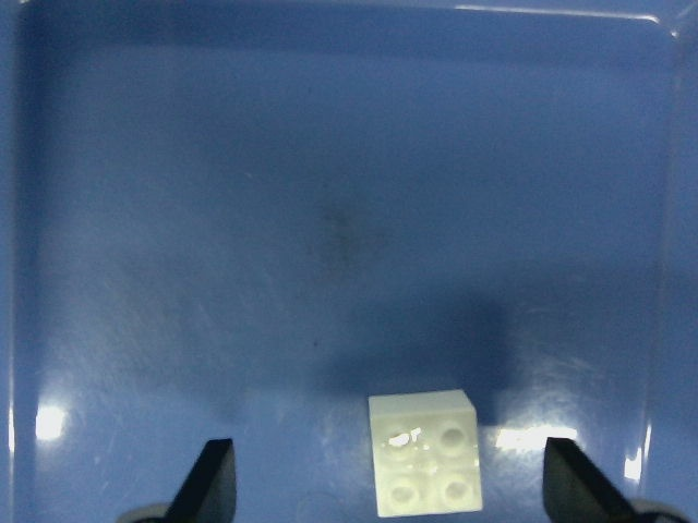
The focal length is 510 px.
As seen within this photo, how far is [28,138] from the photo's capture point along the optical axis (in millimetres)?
167

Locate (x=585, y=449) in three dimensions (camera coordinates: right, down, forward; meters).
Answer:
(0.079, 0.063, 0.171)

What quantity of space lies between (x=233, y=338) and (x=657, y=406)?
0.471 ft

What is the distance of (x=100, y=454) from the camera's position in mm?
175

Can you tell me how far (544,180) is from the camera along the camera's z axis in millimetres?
166

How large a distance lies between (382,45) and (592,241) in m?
0.095

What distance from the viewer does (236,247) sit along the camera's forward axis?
17.0 cm

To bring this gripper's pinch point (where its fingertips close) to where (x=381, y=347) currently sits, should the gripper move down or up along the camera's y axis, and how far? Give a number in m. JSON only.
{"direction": "up", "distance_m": 0.029}

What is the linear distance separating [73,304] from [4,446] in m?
0.054

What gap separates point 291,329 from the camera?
0.561 ft

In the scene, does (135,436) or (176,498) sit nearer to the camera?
(176,498)

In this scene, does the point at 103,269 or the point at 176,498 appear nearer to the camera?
the point at 176,498

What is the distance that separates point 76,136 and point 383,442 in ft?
0.462

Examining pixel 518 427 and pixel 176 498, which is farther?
pixel 518 427

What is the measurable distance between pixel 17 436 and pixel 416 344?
14.0 cm

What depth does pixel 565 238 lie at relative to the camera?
0.548ft

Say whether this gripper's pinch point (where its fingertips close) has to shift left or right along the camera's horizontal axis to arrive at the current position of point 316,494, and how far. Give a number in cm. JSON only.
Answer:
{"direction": "left", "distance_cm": 2.4}

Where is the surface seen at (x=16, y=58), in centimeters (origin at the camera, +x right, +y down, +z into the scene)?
(-10.9, -6.7, 16.4)

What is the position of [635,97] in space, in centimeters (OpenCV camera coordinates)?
(9.2, -5.4, 16.4)

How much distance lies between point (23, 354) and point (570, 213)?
0.625ft

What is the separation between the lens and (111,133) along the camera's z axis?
16.8 cm

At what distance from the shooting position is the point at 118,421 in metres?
0.174

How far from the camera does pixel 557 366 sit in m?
0.169

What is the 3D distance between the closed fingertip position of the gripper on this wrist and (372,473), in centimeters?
2.0

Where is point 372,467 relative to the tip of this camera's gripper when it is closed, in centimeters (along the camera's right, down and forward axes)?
(-0.5, 1.3, 1.3)
